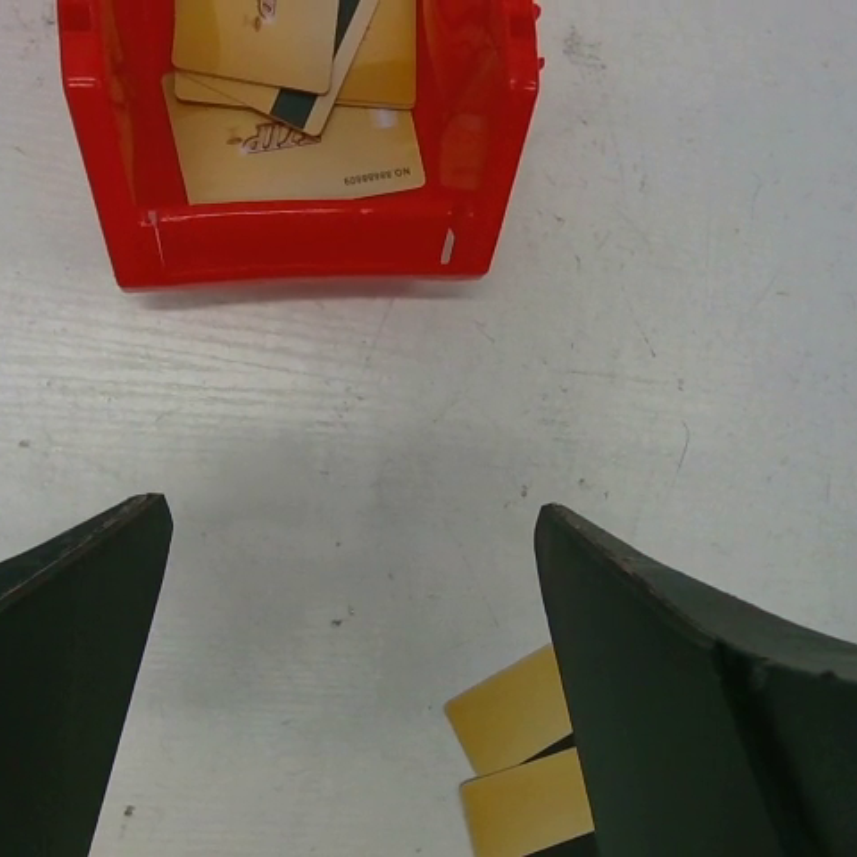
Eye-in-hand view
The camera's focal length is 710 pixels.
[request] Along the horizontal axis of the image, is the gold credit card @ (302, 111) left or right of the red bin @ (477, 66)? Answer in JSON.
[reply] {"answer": "left"}
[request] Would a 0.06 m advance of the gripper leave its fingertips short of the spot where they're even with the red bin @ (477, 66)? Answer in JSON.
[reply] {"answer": true}
